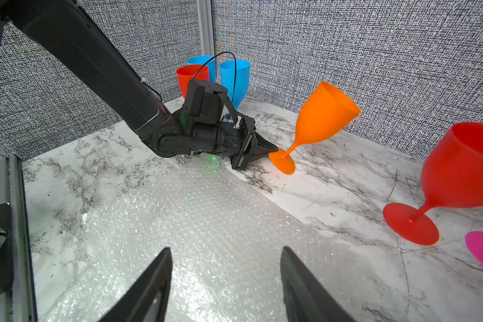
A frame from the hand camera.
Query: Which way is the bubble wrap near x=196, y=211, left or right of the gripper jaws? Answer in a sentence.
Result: The lateral correction needed for the bubble wrap near x=196, y=211 is to the left.
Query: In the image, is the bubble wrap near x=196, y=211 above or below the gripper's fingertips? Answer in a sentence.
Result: In the image, the bubble wrap near x=196, y=211 is above the gripper's fingertips.
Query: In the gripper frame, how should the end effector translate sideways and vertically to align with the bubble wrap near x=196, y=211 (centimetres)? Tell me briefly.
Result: Shift 6 centimetres to the left and 17 centimetres down.
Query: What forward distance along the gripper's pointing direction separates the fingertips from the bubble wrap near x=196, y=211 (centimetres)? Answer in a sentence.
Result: Only counting the approach direction, the bubble wrap near x=196, y=211 is forward of the fingertip plane by 22 centimetres.
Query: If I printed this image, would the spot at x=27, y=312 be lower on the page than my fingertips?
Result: Yes.
